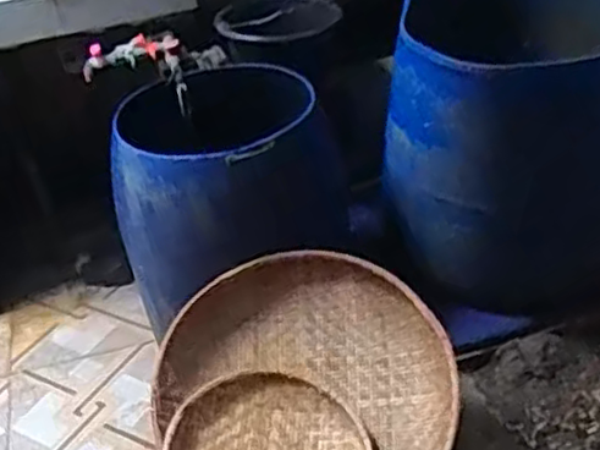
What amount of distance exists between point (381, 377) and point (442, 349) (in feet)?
0.430

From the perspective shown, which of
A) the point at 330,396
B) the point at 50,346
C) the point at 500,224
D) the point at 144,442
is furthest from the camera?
the point at 50,346

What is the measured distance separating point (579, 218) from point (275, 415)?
74.2cm

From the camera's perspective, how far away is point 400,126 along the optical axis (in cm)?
167.0

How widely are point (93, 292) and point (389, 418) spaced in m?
1.138

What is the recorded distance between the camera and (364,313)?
157.6 cm

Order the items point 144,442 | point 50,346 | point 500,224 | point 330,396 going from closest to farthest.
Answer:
point 330,396 < point 500,224 < point 144,442 < point 50,346

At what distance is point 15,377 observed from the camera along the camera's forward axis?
2133mm

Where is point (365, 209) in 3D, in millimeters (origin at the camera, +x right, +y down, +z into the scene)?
(173, -40, 2163)

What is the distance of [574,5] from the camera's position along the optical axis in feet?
6.037

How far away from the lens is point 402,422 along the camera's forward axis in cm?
150.4

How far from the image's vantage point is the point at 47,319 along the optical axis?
7.573 feet

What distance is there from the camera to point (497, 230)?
1733 millimetres

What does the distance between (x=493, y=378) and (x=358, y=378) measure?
0.349 metres

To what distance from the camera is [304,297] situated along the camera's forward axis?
159.4cm

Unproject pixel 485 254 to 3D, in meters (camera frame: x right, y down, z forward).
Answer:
(0.394, 0.064, 1.760)

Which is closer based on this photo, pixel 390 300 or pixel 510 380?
pixel 390 300

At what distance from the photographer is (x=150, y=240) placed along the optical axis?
175.1 cm

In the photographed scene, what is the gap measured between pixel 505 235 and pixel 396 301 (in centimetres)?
32.5

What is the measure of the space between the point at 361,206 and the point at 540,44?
0.608 meters

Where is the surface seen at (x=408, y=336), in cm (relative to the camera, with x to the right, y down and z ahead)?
(20.3, 21.0, 154.3)
